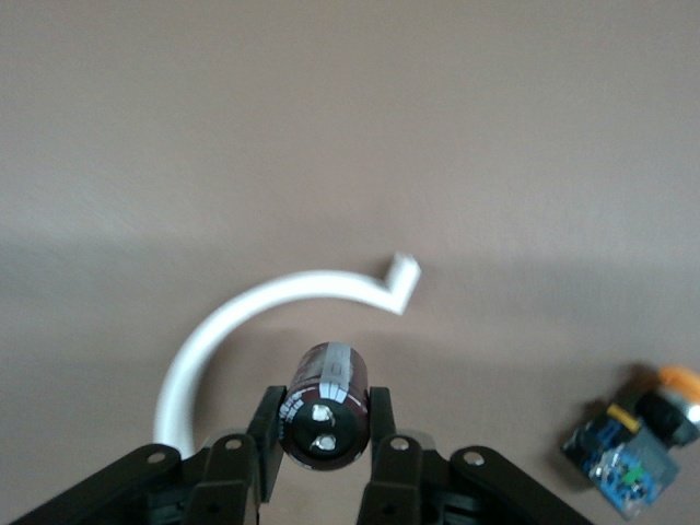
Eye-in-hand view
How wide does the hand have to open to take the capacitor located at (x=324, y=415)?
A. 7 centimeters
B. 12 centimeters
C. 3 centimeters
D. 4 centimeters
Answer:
C
